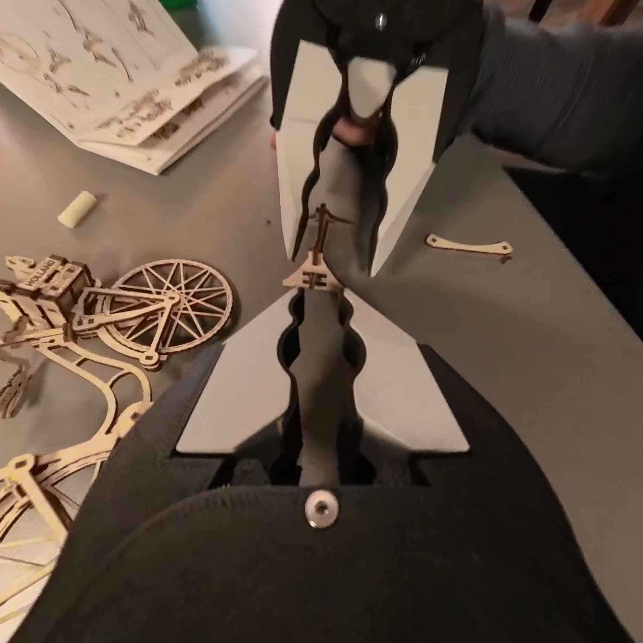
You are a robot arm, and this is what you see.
Tell me the distance from the viewpoint to pixel (384, 145). Give it in cm. Just the number.
21.9

I need the depth offset of pixel (124, 52) relative to pixel (527, 629), please. Give it in cm. Just the number.
21.1

pixel (597, 397) further than 7.4 cm from cam
(Y/N)
Y

